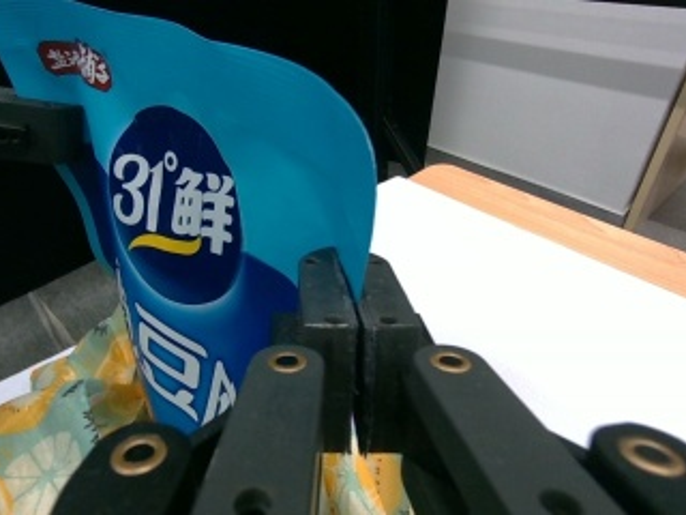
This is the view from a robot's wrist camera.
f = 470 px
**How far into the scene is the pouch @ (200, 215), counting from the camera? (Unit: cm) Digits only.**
15.1

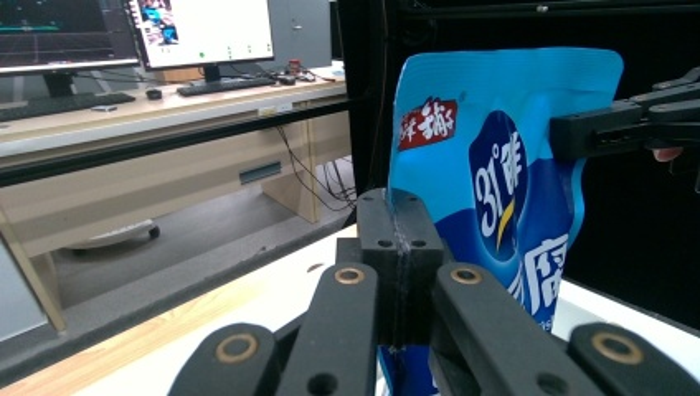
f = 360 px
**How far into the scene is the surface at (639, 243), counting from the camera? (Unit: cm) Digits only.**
108.9

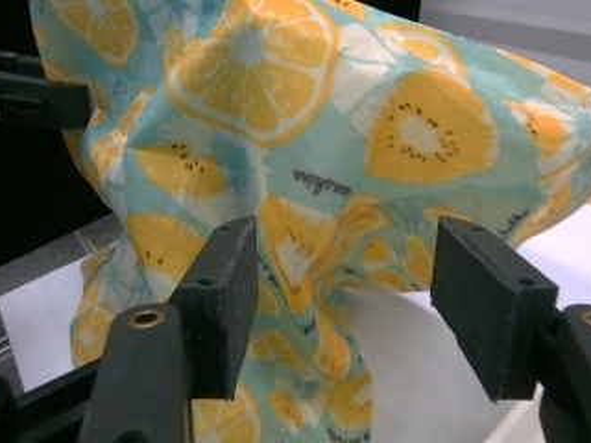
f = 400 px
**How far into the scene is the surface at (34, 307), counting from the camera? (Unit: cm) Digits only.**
36.8

